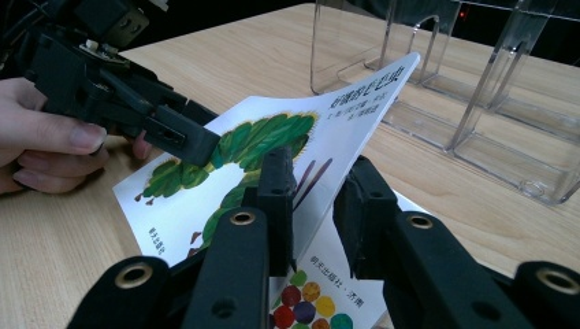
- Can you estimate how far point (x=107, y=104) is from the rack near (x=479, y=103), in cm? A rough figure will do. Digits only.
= 25
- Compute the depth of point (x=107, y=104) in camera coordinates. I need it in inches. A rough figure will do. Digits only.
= 7
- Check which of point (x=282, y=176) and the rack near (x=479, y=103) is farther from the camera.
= rack near (x=479, y=103)
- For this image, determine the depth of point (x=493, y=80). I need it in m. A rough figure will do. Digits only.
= 0.22
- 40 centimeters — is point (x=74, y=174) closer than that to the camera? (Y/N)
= Y.
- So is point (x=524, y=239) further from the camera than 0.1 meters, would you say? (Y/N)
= Y.
